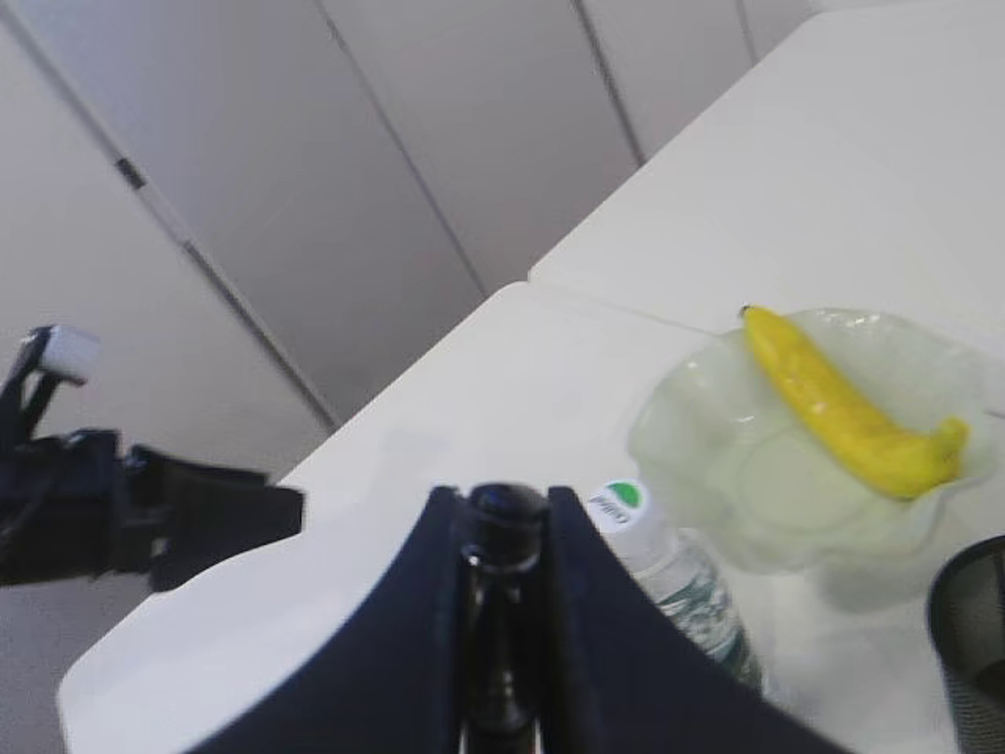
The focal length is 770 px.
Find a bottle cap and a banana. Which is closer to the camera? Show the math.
Bottle cap: at (619, 505), depth ≈ 34.3 cm
Banana: at (842, 410), depth ≈ 51.0 cm
Comparison: 34.3 < 51.0
Closer: bottle cap
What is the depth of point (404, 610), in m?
0.082
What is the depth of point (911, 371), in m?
0.511
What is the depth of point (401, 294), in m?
1.508
